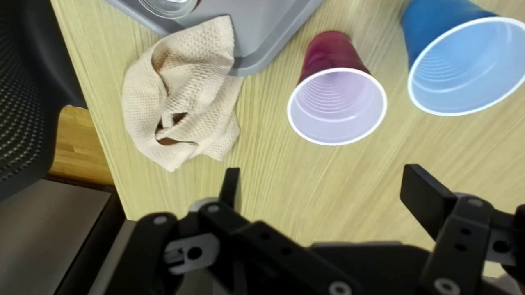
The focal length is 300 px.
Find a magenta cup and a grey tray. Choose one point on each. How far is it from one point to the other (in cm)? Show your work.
Magenta cup: at (336, 106), depth ≈ 34.6 cm
Grey tray: at (263, 25), depth ≈ 35.2 cm
Gap in the image plane ≈ 12.9 cm
Depth gap = 35.2 - 34.6 = 0.6 cm
Straight-line distance = √(gap in the image plane² + depth gap²) = √(12.9² + 0.6²) = 12.9 cm
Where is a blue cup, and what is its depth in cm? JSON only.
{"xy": [464, 70], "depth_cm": 29.8}
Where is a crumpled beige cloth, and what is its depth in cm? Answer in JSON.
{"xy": [193, 94], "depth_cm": 35.7}
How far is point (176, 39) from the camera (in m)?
0.355
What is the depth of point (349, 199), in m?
0.575
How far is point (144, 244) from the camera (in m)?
0.093
